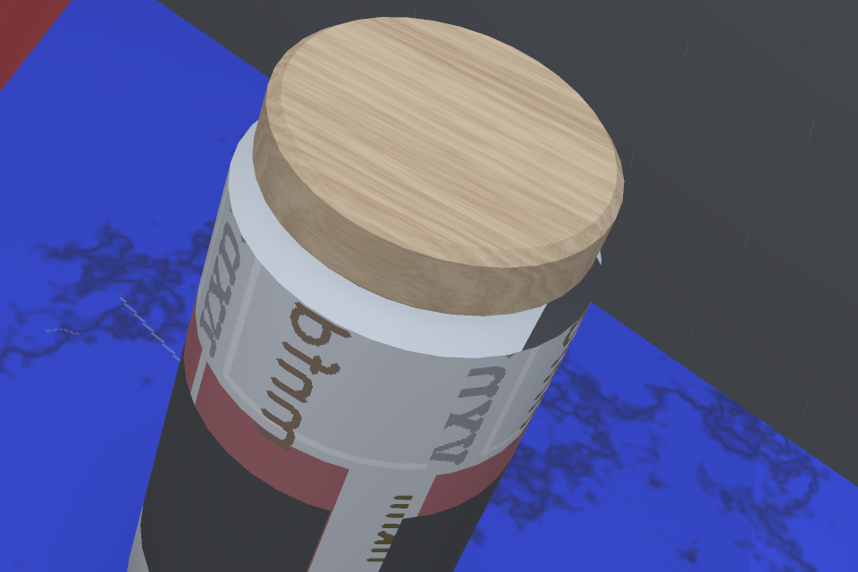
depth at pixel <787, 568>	16 inches.
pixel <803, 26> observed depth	24 inches.
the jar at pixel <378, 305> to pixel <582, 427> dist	7 inches.
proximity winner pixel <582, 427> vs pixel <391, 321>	Pixel <391, 321>.
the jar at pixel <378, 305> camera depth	9 inches.
